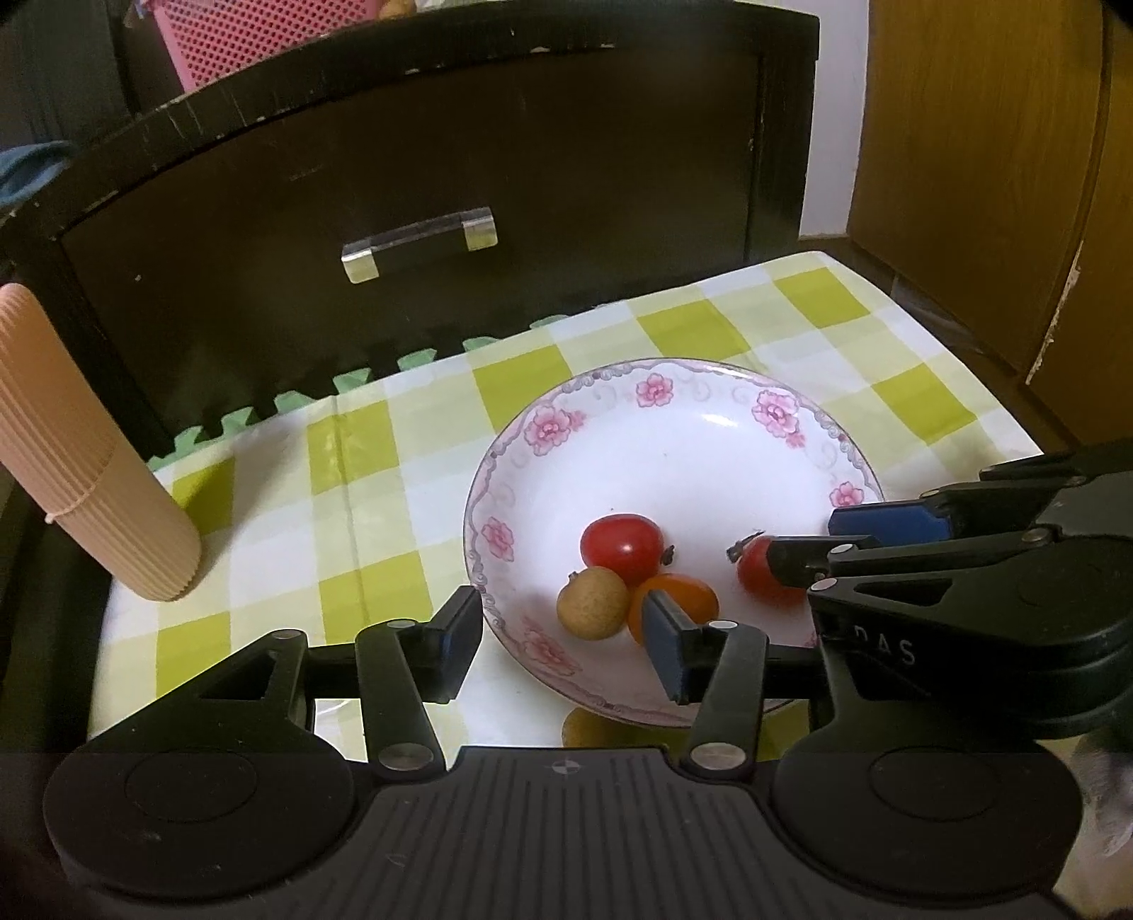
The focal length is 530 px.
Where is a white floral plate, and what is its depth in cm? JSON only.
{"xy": [717, 451], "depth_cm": 25.9}
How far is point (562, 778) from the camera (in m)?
0.057
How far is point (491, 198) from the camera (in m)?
0.276
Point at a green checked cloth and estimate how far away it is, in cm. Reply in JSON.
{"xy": [328, 512], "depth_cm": 26.5}
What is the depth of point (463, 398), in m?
0.307
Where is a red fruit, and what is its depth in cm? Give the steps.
Position in the image: (627, 544)
Edges: (588, 527), (660, 564)
Size in the image = √((660 - 588)² + (564 - 527)²) = 81 px
Physical size ≈ 3.3 cm
Depth = focal length · physical size / size in the image = 530 · 3.3 / 81 = 21.6 cm
